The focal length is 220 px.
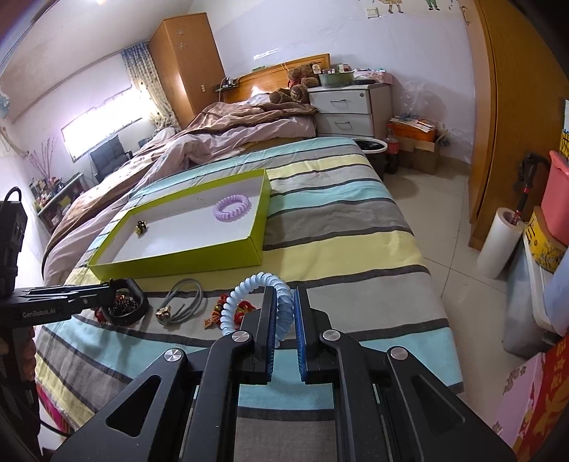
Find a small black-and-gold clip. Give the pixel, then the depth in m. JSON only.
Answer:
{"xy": [140, 227], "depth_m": 0.309}

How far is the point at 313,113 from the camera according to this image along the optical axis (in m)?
1.161

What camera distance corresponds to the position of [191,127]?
1.961 meters

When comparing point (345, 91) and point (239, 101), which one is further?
point (239, 101)

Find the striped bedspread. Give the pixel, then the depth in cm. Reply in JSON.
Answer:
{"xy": [338, 220], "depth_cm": 22.1}

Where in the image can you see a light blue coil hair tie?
[243, 291]

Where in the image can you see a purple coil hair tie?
[232, 208]

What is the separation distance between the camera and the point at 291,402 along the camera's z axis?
106 mm

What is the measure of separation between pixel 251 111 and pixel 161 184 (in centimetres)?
103.9

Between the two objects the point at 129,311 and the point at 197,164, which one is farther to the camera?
the point at 197,164

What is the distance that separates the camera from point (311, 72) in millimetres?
1201

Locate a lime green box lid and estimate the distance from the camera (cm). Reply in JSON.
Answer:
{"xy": [177, 261], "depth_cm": 20.1}

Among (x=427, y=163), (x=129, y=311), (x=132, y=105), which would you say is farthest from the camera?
(x=132, y=105)

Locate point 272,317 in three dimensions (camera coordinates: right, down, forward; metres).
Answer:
(-0.005, 0.035, 0.093)

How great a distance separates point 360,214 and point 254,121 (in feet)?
3.601

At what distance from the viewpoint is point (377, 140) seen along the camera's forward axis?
103.0 centimetres

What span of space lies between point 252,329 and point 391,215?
18.6 cm

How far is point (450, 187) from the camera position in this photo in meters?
1.014

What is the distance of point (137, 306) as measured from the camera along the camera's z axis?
18.3 centimetres

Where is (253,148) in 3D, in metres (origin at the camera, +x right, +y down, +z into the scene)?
(-0.150, -0.460, 1.045)

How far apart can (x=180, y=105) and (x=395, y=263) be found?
2.883m

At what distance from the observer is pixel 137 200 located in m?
0.472
